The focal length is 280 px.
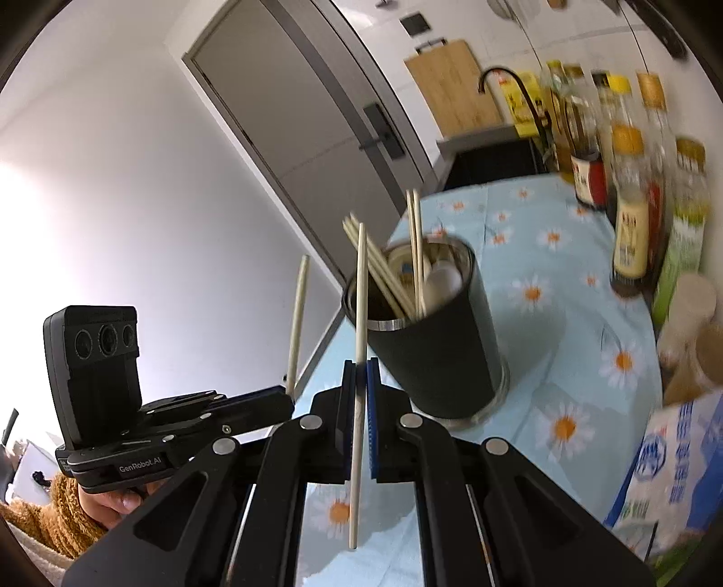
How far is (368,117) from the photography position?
1.012 meters

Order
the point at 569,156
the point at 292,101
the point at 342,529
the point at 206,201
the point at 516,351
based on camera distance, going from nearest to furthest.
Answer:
1. the point at 342,529
2. the point at 516,351
3. the point at 569,156
4. the point at 292,101
5. the point at 206,201

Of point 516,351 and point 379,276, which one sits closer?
point 379,276

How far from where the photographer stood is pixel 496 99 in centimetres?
72.1

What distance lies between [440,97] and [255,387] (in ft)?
5.470

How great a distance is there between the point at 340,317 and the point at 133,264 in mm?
1433

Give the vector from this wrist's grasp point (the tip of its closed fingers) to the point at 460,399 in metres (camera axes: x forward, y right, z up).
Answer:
(0.093, 0.088, -0.052)

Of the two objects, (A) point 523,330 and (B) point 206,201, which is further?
(B) point 206,201

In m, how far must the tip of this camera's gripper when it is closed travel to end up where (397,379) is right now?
0.108

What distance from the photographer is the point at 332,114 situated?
1061 millimetres

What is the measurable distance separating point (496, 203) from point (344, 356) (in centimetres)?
43.8

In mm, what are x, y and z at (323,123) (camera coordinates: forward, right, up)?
(1116, -166, 832)

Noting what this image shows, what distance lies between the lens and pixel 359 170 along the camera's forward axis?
1.253 metres

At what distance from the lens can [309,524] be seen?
23.1 cm

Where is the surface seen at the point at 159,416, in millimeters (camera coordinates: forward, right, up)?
(143, -138, -81)

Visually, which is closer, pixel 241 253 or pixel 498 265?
pixel 498 265

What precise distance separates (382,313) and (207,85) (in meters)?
1.741

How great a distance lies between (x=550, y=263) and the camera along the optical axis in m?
0.330

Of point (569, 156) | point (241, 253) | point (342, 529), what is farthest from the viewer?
point (241, 253)

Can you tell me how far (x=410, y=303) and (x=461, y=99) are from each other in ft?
3.225

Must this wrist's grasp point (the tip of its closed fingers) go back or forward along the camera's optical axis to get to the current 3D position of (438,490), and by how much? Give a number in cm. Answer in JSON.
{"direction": "back", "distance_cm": 7.7}

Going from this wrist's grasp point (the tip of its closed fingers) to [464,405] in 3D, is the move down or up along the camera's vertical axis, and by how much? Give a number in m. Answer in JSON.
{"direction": "down", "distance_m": 0.061}

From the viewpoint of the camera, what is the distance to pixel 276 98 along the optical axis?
107.0cm

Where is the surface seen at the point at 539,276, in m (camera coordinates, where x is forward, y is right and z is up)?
(0.326, 0.251, 0.032)

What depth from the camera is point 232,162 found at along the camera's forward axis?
1353 millimetres

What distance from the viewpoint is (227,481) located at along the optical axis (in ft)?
0.180

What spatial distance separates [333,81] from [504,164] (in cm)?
79.4
